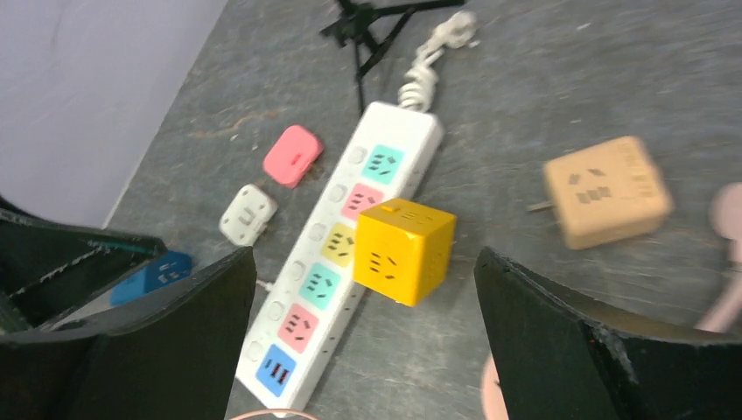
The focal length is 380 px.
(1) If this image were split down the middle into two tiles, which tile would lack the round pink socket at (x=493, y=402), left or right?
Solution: Left.
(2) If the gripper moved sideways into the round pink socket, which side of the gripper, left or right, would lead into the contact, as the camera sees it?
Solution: Right.
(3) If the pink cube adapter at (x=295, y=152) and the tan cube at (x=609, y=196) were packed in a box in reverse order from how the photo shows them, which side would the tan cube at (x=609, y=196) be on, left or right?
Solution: Left.
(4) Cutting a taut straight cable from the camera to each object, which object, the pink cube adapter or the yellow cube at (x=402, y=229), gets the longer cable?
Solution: The pink cube adapter.
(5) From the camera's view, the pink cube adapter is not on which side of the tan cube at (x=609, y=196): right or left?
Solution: Right.
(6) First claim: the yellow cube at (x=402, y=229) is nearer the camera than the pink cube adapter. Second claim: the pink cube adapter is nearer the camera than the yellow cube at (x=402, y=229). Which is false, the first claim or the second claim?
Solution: The second claim.
